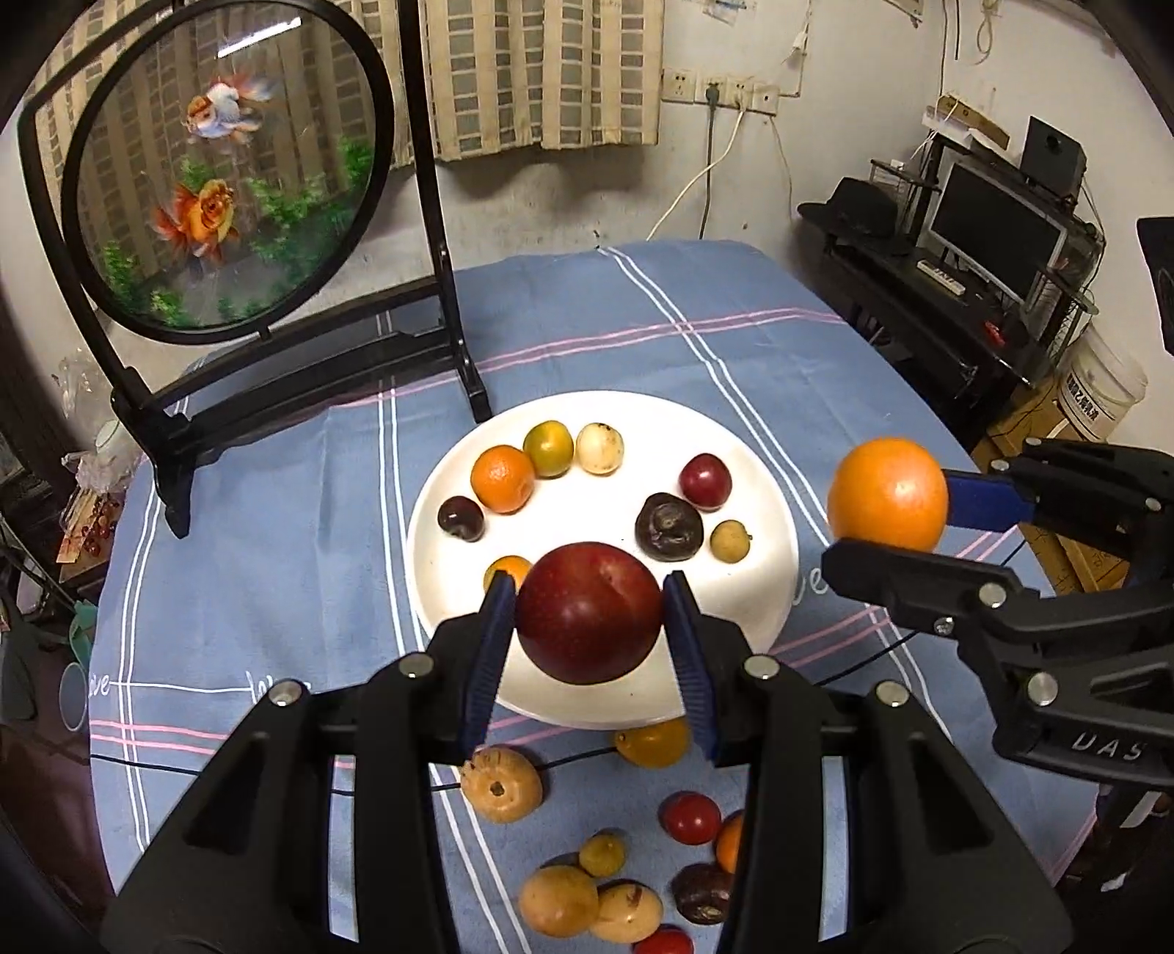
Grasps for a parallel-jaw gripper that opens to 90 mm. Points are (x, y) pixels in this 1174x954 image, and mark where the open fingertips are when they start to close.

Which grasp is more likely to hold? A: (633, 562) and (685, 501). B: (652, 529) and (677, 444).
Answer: A

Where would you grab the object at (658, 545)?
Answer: [[657, 480], [679, 591]]

